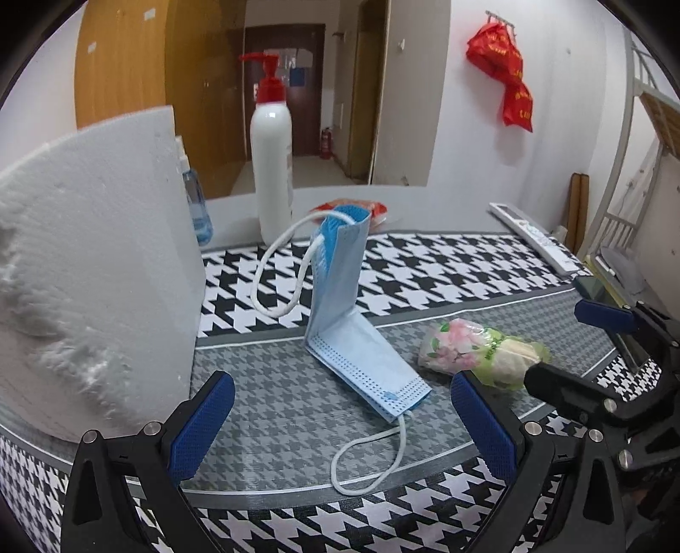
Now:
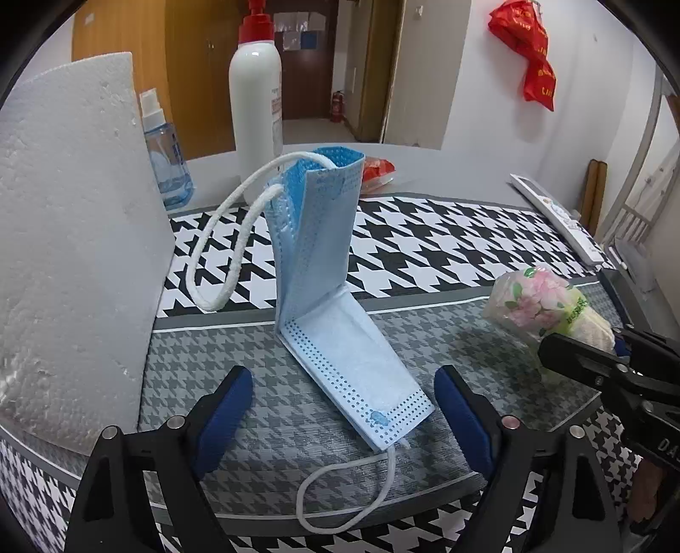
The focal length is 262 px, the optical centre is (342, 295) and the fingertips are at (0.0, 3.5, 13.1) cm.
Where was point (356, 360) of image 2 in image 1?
[369, 358]
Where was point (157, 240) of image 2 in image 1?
[195, 274]
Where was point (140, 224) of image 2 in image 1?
[185, 259]
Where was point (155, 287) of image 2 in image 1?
[195, 313]
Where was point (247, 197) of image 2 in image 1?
[265, 237]
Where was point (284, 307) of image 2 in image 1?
[312, 325]
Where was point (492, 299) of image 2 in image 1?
[472, 312]
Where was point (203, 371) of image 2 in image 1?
[245, 377]
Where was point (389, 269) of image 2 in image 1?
[387, 293]
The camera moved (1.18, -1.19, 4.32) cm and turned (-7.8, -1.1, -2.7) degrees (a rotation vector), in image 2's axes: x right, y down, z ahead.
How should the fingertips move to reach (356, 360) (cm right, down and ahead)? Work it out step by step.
In image 1: (369, 358)
Lens distortion: small
Without the rotation = (369, 358) rotated by (7.8, 1.1, 2.7) degrees = (371, 323)
Disparity in y = 323 - 360 = -37 px
Pixels from centre = 323 - 295 = 28 px
Depth = (focal length · move down - pixels from centre · move ahead) / disparity = (262 · (-1.19) - 28 · 4.32) / (-37) = (-311.78 - 120.96) / (-37) = -432.74 / (-37) = 11.7 cm
Right of the camera = (x - centre x) · depth / focal length = (356 - 342) · 11.7 / 262 = 0.6 cm
Down from the camera = (y - centre y) · depth / focal length = (360 - 295) · 11.7 / 262 = 2.9 cm
From the fingertips = (right, down, depth) - fingertips = (0.6, 2.9, 11.7) - (0.0, 3.5, 13.1) = (0.6, -0.6, -1.4) cm
Between the fingers? yes
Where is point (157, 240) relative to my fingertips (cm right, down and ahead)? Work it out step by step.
In image 1: (195, 274)
Lens distortion: too large to triangulate
Estimated depth ≈ 14.5 cm
Right of the camera ≈ -12.7 cm
Down from the camera ≈ -3.8 cm
From the fingertips = (right, down, depth) - fingertips = (-12.7, -3.8, 14.5) - (0.0, 3.5, 13.1) = (-12.7, -7.3, 1.4) cm
Between the fingers? no
